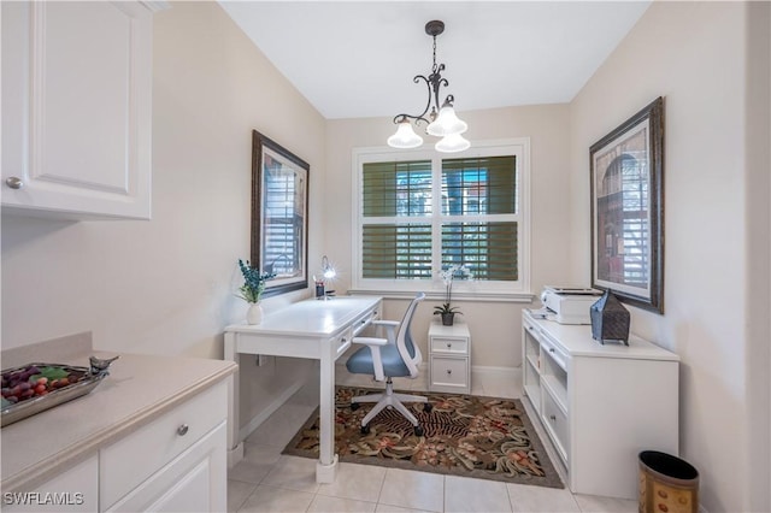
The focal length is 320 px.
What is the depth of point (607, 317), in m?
1.741
